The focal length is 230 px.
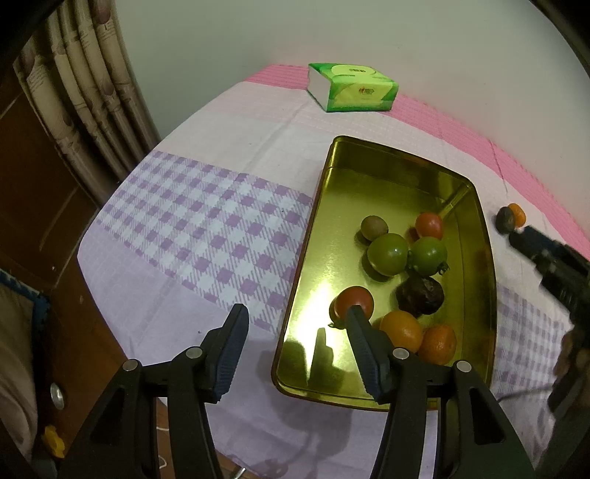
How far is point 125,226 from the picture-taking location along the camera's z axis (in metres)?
0.211

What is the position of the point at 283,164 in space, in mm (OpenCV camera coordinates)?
(-14, -99, 251)

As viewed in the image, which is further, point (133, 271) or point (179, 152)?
point (179, 152)

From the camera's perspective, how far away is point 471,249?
18.7cm

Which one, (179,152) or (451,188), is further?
(179,152)

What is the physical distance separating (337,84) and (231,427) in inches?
16.54

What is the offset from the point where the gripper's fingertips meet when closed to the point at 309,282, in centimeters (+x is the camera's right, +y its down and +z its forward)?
(1.2, -0.7, 5.9)

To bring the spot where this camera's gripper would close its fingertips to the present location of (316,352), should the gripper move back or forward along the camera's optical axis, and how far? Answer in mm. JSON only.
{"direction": "forward", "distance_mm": 33}

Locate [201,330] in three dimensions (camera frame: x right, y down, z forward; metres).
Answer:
(-0.078, 0.067, 0.168)

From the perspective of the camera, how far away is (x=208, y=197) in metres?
0.228

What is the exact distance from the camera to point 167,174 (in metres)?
0.245

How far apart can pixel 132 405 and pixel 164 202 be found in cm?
23.2

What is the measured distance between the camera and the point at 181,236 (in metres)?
0.207

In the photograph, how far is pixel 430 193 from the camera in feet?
0.780

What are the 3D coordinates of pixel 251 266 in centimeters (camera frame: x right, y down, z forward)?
(-3.8, 1.5, 19.4)

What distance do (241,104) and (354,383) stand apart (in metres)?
0.412

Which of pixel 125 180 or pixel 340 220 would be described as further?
pixel 125 180

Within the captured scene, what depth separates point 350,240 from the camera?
0.683 feet

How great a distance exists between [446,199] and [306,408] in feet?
0.896

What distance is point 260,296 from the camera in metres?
0.183

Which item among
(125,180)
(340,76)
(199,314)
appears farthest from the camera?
(340,76)

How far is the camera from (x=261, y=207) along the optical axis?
222 mm

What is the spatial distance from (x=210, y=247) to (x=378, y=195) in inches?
7.22

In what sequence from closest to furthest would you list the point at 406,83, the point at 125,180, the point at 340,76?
1. the point at 125,180
2. the point at 340,76
3. the point at 406,83

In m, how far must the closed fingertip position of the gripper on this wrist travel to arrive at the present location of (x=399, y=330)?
0.081

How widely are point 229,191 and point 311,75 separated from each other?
269mm

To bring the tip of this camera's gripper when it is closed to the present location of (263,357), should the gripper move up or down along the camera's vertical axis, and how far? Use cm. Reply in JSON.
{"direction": "down", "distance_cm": 4.9}
